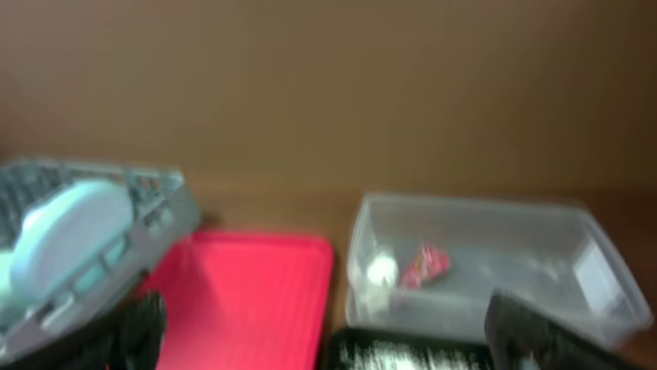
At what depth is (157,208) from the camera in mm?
571

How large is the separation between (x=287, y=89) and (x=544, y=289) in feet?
1.78

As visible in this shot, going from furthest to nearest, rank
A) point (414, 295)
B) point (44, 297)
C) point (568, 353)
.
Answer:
point (44, 297) → point (414, 295) → point (568, 353)

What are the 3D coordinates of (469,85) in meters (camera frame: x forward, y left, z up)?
(0.595, -0.252, 0.177)

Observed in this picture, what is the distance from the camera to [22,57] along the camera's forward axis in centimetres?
70.0

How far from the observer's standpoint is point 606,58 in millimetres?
535

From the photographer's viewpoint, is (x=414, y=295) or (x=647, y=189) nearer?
(x=414, y=295)

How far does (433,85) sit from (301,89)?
0.24 metres

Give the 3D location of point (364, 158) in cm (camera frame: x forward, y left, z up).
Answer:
(70.9, -7.6, 5.6)

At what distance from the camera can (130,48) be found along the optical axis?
652 millimetres

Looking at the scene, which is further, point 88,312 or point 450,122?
point 450,122

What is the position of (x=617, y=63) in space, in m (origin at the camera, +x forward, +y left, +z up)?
(0.536, -0.466, 0.197)

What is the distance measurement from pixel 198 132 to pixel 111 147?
9.79 inches

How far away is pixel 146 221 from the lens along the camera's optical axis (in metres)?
0.55

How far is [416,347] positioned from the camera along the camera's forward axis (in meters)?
0.41

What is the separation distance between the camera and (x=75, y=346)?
62mm

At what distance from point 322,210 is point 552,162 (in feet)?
1.51

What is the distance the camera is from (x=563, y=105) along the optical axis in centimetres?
58.6

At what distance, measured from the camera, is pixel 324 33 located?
1.916 feet

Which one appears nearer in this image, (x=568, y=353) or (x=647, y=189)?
(x=568, y=353)

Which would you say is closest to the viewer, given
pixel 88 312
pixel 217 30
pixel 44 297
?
pixel 44 297

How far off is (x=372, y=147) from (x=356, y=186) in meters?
0.10

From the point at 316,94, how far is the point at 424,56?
8.17 inches
